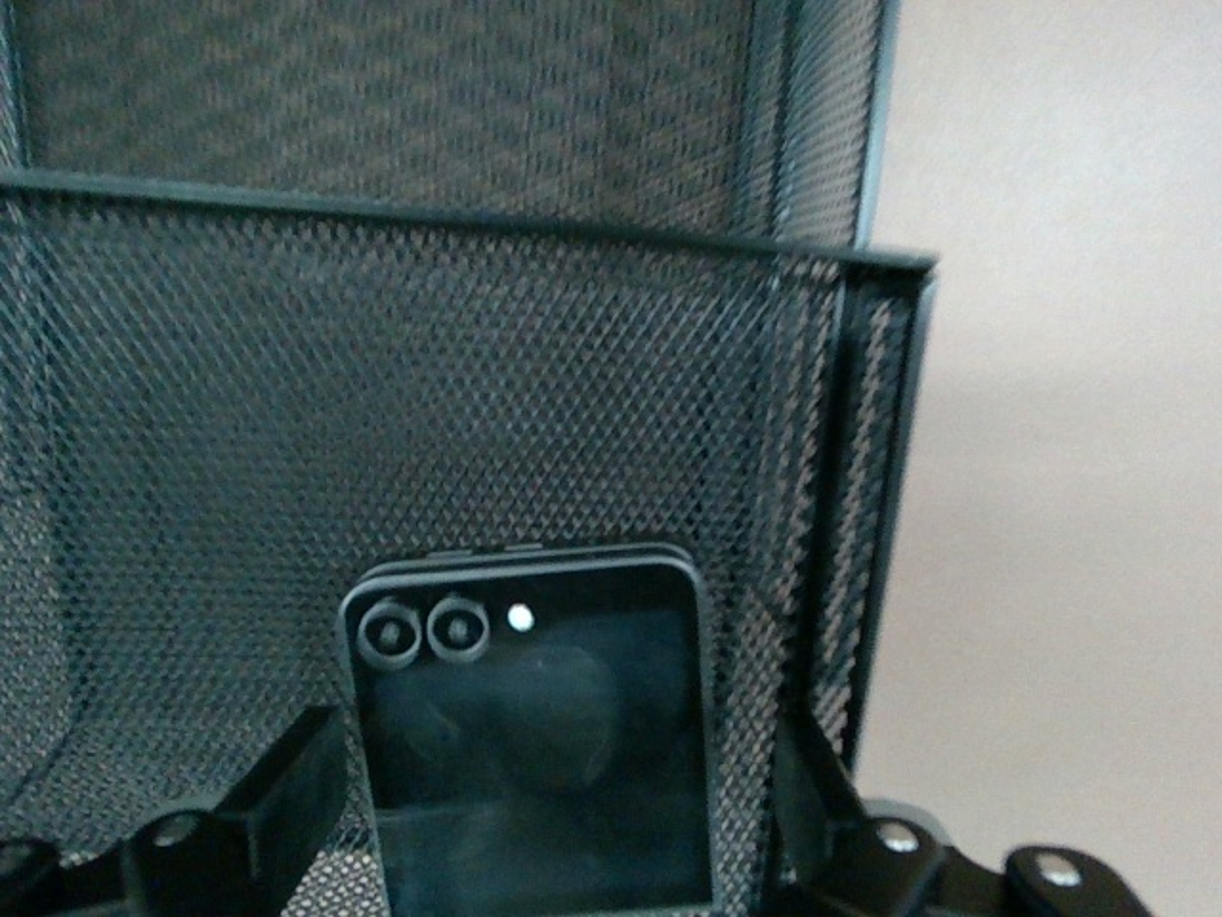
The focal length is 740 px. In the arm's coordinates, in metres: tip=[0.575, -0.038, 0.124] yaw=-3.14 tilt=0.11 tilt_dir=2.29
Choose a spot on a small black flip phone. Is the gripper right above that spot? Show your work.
Small black flip phone: pixel (535, 755)
Spot straight below the gripper: (567, 730)
Error right in the picture ~ -0.006 m
Error up in the picture ~ 0.000 m
Picture right, in the arm's axes = (cos(yaw), sin(yaw)) = (cos(-3.14), sin(-3.14)) = (-1.000, -0.002)
Picture up, in the arm's axes = (-sin(yaw), cos(yaw)) = (0.002, -1.000)
Move = error right * picture right + error up * picture up = -0.006 * (-1.000, -0.002) + 0.000 * (0.002, -1.000) = (0.006, 0.000) m
Goal = tip + move = (0.575, -0.038) + (0.006, 0.000) = (0.581, -0.038) m
Length of the move = sqrt(0.006**2 + 0.000**2) = 0.006 m
Lined up (within 0.02 m)? 0.006 < 0.02, so yes
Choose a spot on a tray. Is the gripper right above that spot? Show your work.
Tray: pixel (478, 381)
Spot straight below the gripper: (567, 730)
Error right in the picture ~ -0.027 m
Error up in the picture ~ 0.068 m
Picture right, in the arm's axes = (cos(yaw), sin(yaw)) = (cos(-3.14), sin(-3.14)) = (-1.000, -0.002)
Picture up, in the arm's axes = (-sin(yaw), cos(yaw)) = (0.002, -1.000)
Move = error right * picture right + error up * picture up = -0.027 * (-1.000, -0.002) + 0.068 * (0.002, -1.000) = (0.027, -0.068) m
Goal = tip + move = (0.575, -0.038) + (0.027, -0.068) = (0.602, -0.106) m
Length of the move = sqrt(0.027**2 + (-0.068)**2) = 0.073 m
Lined up (within 0.02 m)? 0.073 >= 0.02, so no
